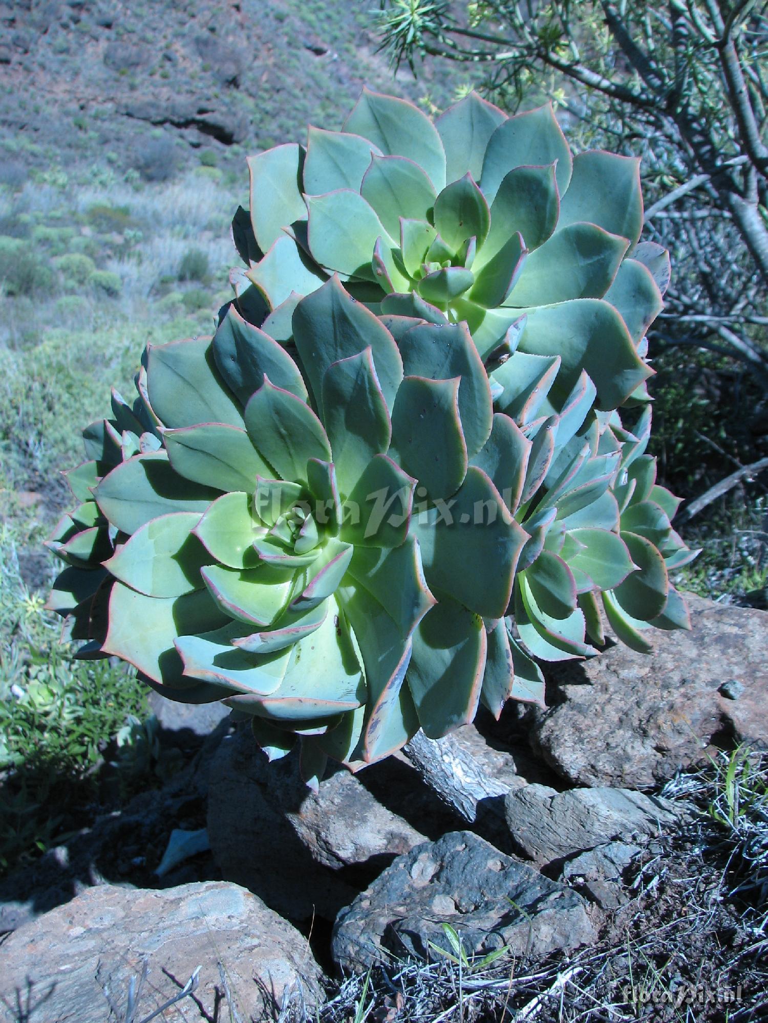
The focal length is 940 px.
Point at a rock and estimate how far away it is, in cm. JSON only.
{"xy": [460, 903], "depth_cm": 62.1}
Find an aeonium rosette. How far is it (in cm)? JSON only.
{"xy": [304, 529], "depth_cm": 56.1}
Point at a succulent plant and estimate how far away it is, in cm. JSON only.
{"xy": [391, 444], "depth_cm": 54.5}
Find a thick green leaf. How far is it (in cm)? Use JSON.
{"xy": [381, 673], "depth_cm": 52.8}
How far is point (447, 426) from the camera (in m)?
0.496
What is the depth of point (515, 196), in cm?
58.3
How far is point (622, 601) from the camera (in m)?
0.716
